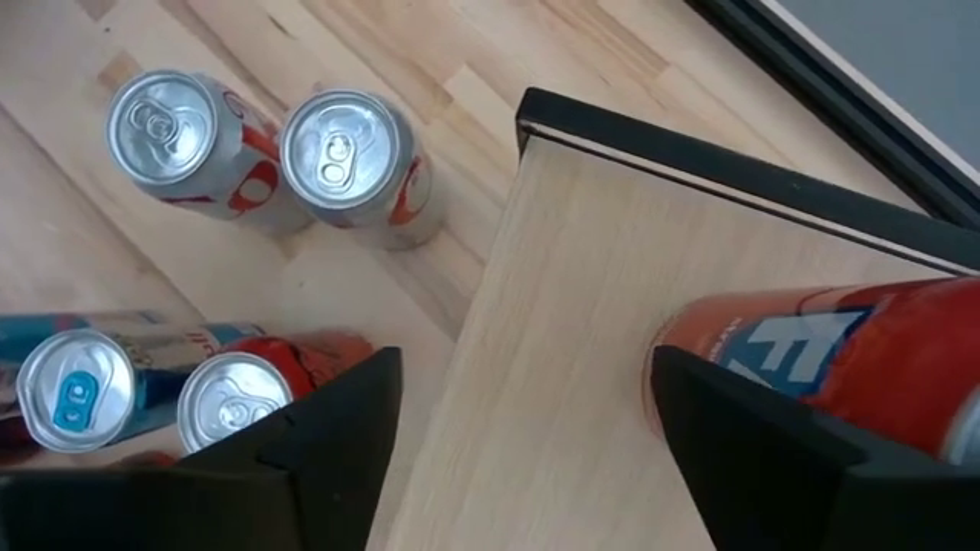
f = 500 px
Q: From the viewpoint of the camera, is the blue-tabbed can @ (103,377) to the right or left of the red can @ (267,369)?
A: left
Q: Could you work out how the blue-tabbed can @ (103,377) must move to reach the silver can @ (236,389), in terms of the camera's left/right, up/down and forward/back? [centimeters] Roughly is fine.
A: 5 cm to the right, then 1 cm down, then 1 cm forward
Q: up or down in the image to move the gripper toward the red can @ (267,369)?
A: down
